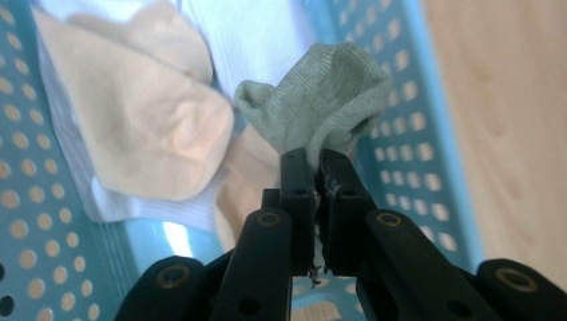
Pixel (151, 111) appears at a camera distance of 174 millimetres.
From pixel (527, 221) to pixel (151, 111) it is 278 millimetres.
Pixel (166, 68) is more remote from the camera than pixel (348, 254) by 89 millimetres.
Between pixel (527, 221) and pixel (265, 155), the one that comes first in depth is pixel (265, 155).
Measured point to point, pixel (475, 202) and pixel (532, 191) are 47 millimetres apart.
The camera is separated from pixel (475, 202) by 215 millimetres.
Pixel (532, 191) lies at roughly 219 millimetres from the camera.
